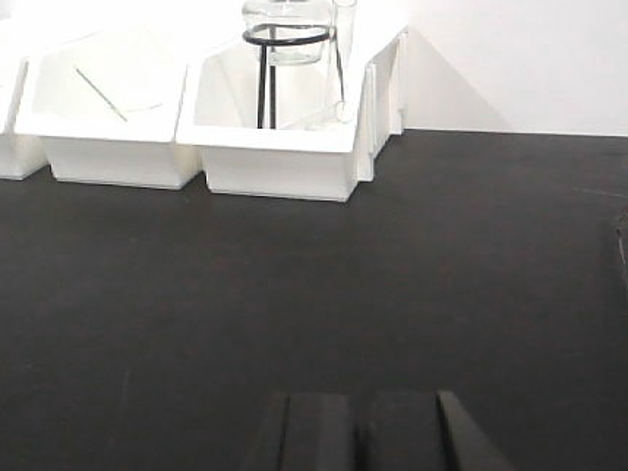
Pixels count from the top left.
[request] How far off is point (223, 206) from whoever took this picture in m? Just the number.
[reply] 0.619
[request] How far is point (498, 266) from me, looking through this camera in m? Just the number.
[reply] 0.496
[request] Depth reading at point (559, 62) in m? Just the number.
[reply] 0.710
